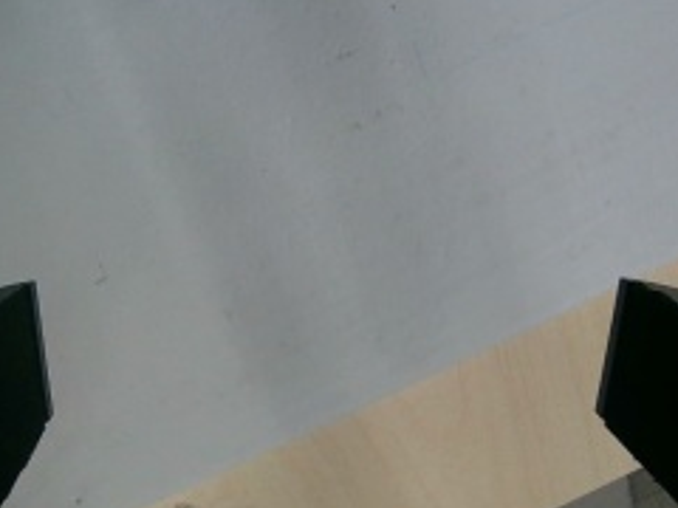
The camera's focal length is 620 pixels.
[request] Depth to the spot at pixel <377, 21>, please.
[reply] 9.5 in
[request] Let me know whether the spot at pixel <574, 26> is farther from the camera than 20 in. Write 1 for yes and 0 for no.
[reply] 0
[request] Give me the range from the camera to the spot at pixel <535, 404>.
[reply] 12.7 in
[request] So how far away from us is the spot at pixel <546, 117> in this picture?
[reply] 10.6 in
[request] What depth does the camera see the spot at pixel <210, 125> at?
[reply] 9.1 in
[request] How far is it from the spot at pixel <340, 63> over to the spot at pixel <546, 117>?
[reply] 3.6 in
